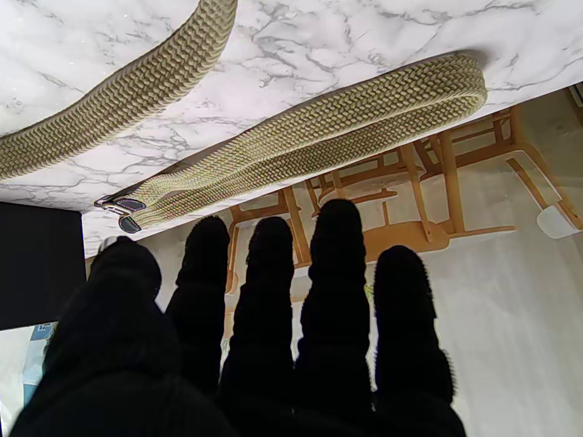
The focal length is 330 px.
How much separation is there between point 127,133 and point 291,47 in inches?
6.09

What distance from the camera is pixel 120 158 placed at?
0.313m

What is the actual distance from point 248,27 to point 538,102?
0.580 m

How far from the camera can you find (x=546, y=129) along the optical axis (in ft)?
1.897

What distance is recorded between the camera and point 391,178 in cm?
62.6

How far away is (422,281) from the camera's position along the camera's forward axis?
116 mm

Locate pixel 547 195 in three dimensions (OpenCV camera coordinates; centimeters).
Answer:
(38.9, -3.5, 55.7)

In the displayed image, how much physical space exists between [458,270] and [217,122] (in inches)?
18.06

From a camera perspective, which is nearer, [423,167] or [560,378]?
[560,378]

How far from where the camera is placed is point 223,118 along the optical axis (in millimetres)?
288

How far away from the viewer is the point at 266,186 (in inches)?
15.26

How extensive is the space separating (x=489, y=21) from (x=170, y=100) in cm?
22.0

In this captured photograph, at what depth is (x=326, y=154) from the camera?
1.178ft

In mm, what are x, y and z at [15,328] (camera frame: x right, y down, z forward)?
(-309, 123, 334)

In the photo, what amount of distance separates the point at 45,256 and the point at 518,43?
20.56 inches

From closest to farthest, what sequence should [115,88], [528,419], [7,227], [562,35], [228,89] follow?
[115,88] → [228,89] → [562,35] → [7,227] → [528,419]

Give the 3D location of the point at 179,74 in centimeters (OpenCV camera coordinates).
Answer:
(-6.8, -8.8, 20.0)

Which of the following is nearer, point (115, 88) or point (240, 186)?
point (115, 88)

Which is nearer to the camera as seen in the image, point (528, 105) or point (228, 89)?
point (228, 89)

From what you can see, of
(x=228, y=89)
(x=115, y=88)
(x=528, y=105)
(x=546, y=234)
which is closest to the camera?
(x=115, y=88)

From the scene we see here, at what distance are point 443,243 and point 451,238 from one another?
0.014m

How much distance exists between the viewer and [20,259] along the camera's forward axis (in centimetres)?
35.6

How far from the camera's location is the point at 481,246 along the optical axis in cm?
56.3
